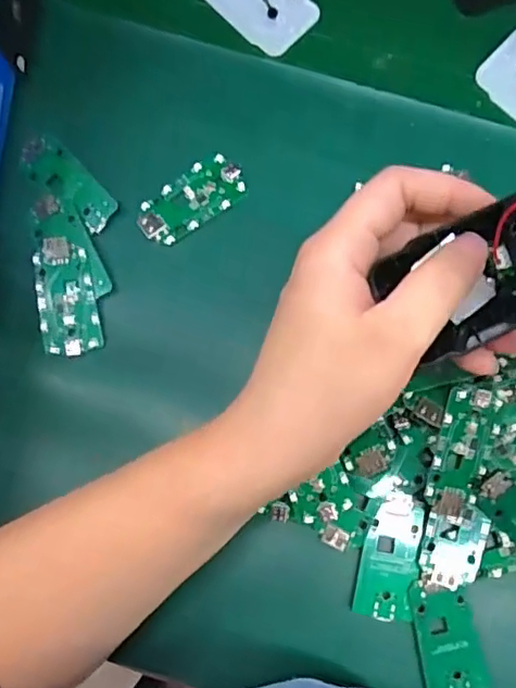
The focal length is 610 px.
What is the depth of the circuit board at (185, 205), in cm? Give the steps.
Opposite edges: (141, 231), (240, 167)
Physical size ≈ 6.7 cm
Apparent size = sqrt((240 - 141)^2 + (231 - 167)^2) = 118 px
Distance = focal length * physical size / apparent size = 610 * 6.7 / 118 = 34.6 cm
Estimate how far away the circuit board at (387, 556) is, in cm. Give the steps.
Opposite edges: (401, 491), (379, 621)
Physical size ≈ 6.8 cm
Apparent size = sqrt((401 - 379)^2 + (621 - 491)^2) = 132 px
Distance = focal length * physical size / apparent size = 610 * 6.8 / 132 = 31.4 cm
